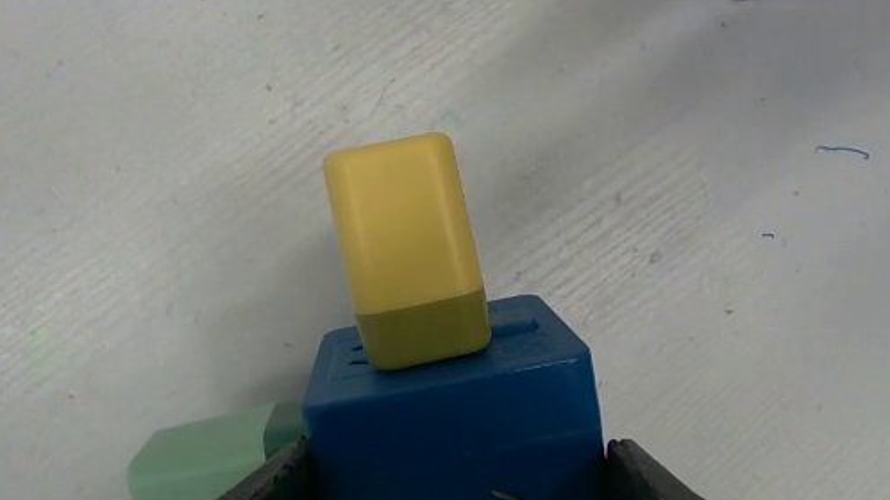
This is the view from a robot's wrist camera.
Suppose the green plug leans over sideways onto the yellow block at (403, 247). Which side of the green plug should be propped, left or right, camera's view?
Answer: right
Which way, right or left, should the robot turn its wrist to bring the green plug to the middle of the picture?
Answer: left
Suppose you tipped the photo onto its side so its top edge faced right. Which of the green plug or the yellow block at (403, 247) would sit nearer the left edge?
Answer: the green plug
If a waterline drawn on the image rose steadily from its bottom edge, which of the yellow block at (403, 247) or the green plug would it reach last?
Answer: the yellow block
